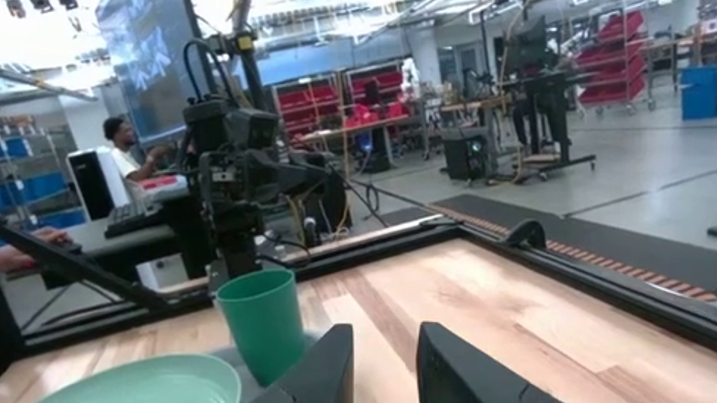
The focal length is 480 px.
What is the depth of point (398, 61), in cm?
555.7
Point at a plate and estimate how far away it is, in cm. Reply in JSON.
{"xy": [166, 397], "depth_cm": 50.3}
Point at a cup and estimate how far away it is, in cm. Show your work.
Location: (257, 302)
Edges: (234, 339), (299, 311)
Span in the image = √((299 − 234)² + (339 − 311)²) = 71 px
True span ≈ 7.0 cm
Distance from the camera = focal length × true span ÷ span in the image = 480 × 7.0 ÷ 71 = 47.3 cm
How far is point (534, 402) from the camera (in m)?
0.067
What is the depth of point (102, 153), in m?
2.160
